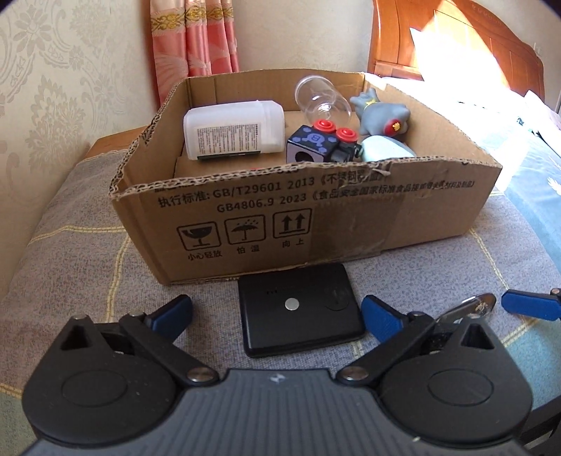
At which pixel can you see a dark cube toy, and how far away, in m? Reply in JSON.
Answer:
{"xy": [319, 144], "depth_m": 0.193}

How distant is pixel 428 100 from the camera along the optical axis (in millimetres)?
812

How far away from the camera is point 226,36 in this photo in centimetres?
73.3

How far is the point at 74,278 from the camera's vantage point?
154 millimetres

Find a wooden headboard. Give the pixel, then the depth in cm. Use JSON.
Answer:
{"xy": [456, 46], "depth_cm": 86.0}

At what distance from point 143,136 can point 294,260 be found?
128 mm

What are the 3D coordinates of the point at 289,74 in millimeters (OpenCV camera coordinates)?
(16, -205, 289)

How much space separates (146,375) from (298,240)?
0.357ft

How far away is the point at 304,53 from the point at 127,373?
1.41m

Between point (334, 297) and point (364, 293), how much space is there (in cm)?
2.5

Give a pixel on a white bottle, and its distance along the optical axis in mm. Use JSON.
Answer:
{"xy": [233, 130], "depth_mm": 196}

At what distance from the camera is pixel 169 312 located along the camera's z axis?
4.35 inches

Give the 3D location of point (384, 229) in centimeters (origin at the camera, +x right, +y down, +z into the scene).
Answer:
(6.7, -0.4, 15.5)

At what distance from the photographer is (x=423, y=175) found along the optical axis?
4.95 inches

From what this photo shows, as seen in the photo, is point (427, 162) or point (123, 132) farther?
point (123, 132)

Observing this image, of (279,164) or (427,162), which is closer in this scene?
(427,162)

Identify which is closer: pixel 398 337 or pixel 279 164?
pixel 398 337

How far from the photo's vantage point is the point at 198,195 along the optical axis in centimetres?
11.0

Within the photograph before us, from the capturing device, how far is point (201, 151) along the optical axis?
0.20 meters

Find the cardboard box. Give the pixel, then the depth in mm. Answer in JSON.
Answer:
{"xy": [351, 218], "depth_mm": 140}

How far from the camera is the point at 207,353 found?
13.1 cm

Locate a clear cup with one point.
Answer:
(323, 100)
